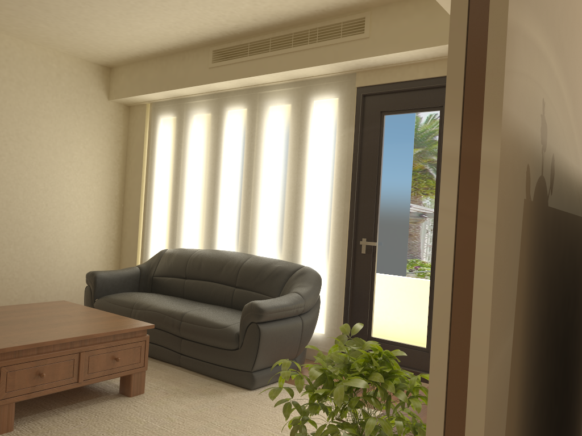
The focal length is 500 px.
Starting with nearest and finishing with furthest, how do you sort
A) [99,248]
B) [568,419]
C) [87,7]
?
[568,419] < [87,7] < [99,248]

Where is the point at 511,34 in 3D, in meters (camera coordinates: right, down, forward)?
(0.42, -0.35, 0.96)

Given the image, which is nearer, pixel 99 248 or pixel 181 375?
pixel 181 375

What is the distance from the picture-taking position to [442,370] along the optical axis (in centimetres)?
98

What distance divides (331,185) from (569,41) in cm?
309

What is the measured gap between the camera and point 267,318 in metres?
3.68

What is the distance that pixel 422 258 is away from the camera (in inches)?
160

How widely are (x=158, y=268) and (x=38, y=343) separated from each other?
2441 mm

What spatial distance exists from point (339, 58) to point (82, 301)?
414 centimetres

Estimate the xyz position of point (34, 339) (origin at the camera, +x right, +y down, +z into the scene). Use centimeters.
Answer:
(-148, 70, 291)

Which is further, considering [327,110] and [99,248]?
[99,248]

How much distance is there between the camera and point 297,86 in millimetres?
4802

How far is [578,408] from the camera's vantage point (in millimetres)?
2008

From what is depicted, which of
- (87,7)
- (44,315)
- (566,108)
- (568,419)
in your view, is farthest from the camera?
(87,7)

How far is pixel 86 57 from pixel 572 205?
5.60 meters

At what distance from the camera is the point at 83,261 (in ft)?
19.7

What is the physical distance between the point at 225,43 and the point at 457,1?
4339 millimetres

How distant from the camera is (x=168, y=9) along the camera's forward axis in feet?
14.1

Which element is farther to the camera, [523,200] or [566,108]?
[566,108]

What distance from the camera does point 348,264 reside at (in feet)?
14.5

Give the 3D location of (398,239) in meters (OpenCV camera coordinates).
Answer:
(0.89, 0.18, 4.20)

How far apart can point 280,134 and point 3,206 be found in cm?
301

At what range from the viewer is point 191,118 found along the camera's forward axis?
224 inches
